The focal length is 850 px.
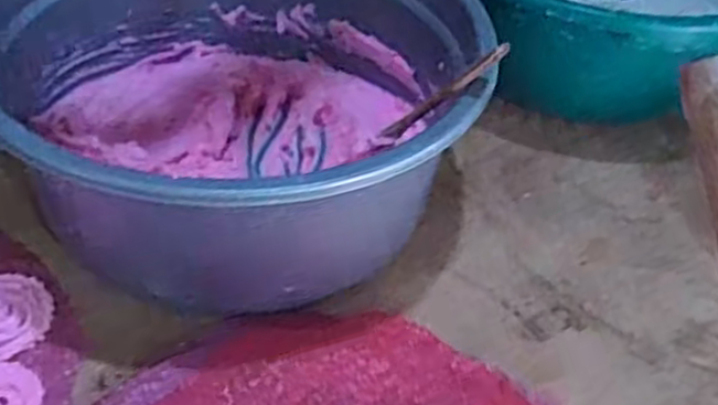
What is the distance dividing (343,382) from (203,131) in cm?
29.7

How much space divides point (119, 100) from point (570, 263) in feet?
1.496

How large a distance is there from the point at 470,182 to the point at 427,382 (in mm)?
249

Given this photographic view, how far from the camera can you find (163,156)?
2.505ft

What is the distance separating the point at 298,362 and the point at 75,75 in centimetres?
36.3

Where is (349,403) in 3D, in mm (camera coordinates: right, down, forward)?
(-7, 146, 622)

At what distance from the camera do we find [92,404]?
0.611 meters

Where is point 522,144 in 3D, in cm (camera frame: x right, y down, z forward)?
(17.9, -6.4, 91.5)

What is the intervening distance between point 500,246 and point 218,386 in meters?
0.281

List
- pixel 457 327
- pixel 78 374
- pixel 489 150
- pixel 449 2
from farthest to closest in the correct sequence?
1. pixel 489 150
2. pixel 449 2
3. pixel 457 327
4. pixel 78 374

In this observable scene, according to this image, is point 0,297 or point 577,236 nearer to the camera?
point 0,297

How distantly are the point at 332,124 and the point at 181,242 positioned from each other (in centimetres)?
26.7

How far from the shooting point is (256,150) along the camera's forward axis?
0.843 m

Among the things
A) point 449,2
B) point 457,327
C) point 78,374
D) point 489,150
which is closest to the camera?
point 78,374

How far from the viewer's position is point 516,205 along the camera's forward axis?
80.4cm

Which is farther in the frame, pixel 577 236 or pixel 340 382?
pixel 577 236

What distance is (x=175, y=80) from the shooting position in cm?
88.5

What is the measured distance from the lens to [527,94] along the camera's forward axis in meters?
0.866

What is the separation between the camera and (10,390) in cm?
60.9

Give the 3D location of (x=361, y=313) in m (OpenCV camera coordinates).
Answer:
(0.002, 0.090, 0.685)

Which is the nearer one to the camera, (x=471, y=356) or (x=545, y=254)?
(x=471, y=356)

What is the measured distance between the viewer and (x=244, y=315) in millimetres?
673

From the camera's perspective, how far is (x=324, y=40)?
2.921 ft
